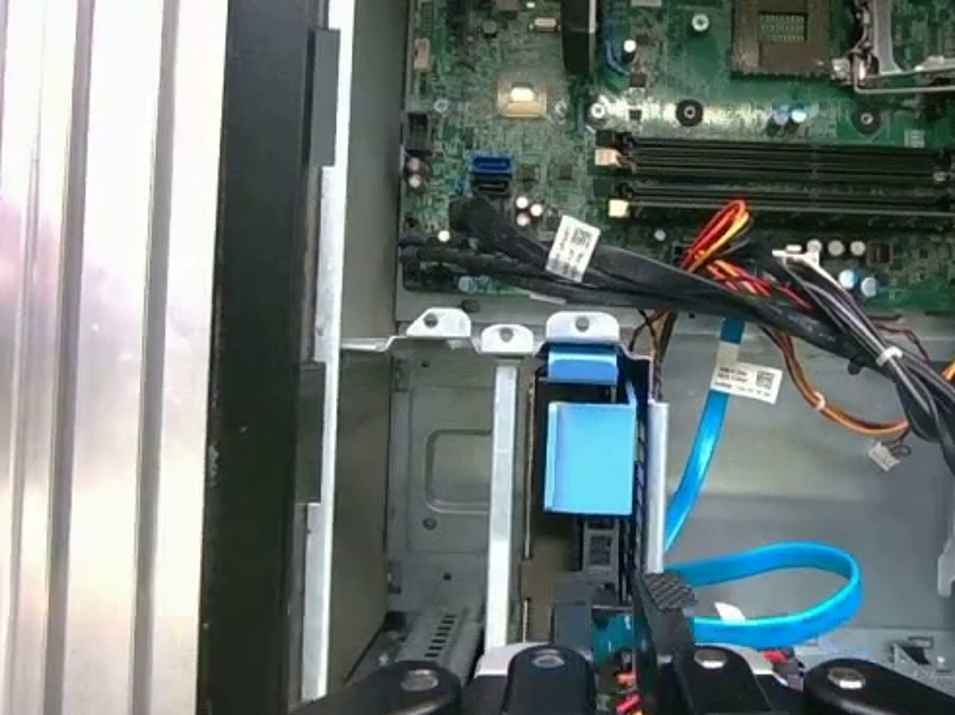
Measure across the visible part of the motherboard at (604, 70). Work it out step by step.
Real size ≈ 22.6 cm
Endpoints: (410, 68), (954, 75)
Apparent size = √((954 − 410)² + (75 − 68)²) = 544 px
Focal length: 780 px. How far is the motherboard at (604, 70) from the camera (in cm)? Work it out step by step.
Depth = focal length × real size / apparent size = 780 × 22.6 / 544 = 32.4 cm
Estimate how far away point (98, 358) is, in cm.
34.8
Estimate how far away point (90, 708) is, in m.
0.344
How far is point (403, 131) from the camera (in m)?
0.320
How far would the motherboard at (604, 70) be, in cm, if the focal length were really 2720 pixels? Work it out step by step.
Depth = focal length × real size / apparent size = 2720 × 22.6 / 544 = 113.0 cm
